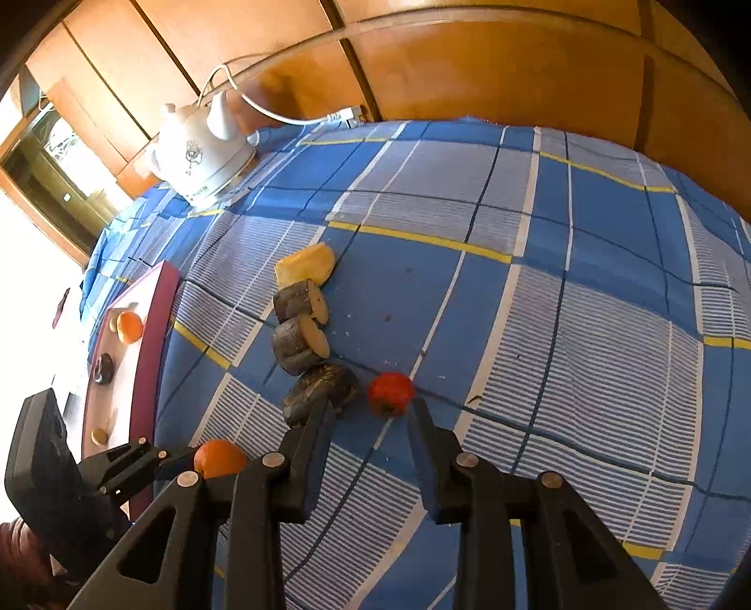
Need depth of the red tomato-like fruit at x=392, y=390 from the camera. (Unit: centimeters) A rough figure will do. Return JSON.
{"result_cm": 15}
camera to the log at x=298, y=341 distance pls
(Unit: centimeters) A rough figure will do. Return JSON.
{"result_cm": 16}
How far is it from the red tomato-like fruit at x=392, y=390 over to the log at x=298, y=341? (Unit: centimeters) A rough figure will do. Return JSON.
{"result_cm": 6}
